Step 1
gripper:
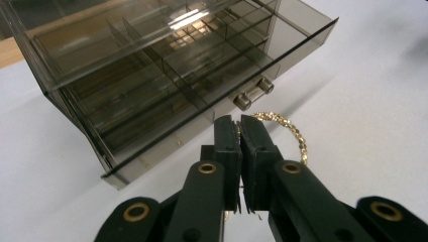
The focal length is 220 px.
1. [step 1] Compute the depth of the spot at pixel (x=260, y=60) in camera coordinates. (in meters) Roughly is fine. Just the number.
0.30
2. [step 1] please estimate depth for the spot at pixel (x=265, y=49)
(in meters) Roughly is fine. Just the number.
0.28
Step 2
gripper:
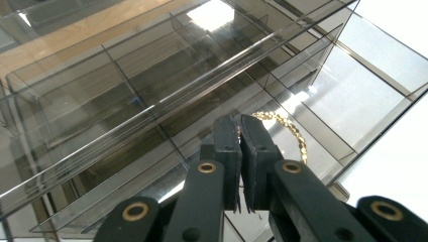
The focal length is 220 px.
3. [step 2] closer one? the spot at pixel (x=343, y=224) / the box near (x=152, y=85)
spot at pixel (x=343, y=224)
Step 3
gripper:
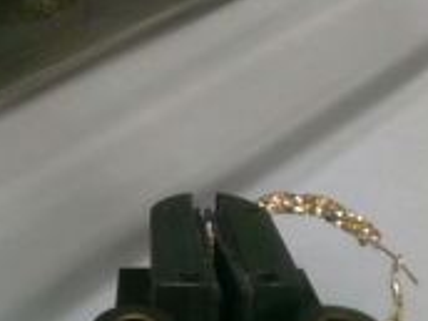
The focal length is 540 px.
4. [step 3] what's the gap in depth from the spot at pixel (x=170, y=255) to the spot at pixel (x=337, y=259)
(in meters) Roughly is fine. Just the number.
0.08
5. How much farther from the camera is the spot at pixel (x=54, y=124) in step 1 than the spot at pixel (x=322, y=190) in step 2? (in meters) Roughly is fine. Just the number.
0.18
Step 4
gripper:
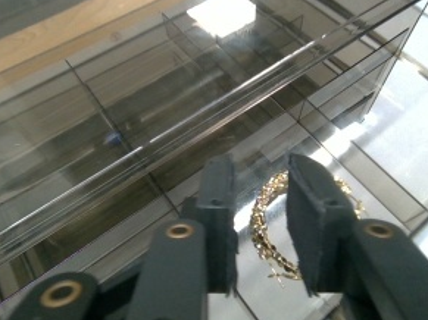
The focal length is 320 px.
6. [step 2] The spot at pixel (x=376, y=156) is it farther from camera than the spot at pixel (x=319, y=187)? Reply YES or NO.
YES.
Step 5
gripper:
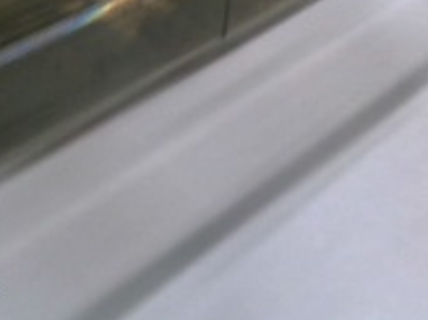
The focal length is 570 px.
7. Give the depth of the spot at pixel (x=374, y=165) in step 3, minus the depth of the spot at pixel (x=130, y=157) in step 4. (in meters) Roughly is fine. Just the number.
0.08
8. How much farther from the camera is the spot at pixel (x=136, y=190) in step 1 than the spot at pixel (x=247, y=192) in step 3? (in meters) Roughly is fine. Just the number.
0.03
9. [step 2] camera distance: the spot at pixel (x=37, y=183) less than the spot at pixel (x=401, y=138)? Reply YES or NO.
YES.
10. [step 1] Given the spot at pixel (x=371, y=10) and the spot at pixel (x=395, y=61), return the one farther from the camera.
spot at pixel (x=371, y=10)
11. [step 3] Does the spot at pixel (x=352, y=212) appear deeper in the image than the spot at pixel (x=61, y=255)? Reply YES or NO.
YES.
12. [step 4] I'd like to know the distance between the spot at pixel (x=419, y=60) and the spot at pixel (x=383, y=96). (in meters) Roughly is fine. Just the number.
0.06
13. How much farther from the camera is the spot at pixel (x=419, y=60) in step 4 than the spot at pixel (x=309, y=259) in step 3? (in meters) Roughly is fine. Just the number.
0.10
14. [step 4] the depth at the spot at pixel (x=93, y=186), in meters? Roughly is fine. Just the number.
0.11
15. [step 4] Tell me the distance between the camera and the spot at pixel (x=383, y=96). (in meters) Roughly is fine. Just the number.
0.25
